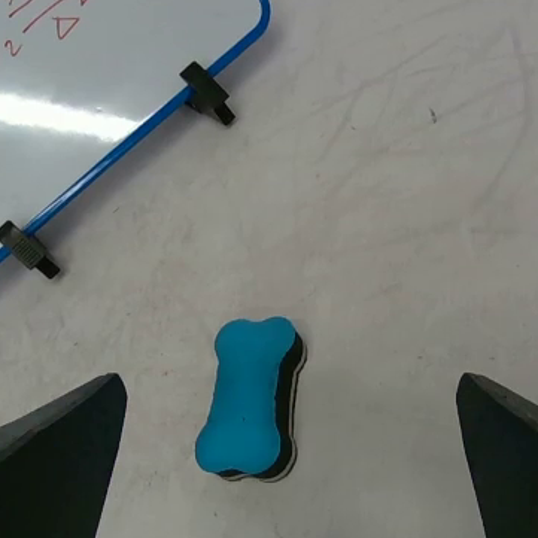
the small blue eraser at column 248, row 441 longest dimension: 7.0 cm
the small blue eraser at column 248, row 441 width (real): 3.6 cm
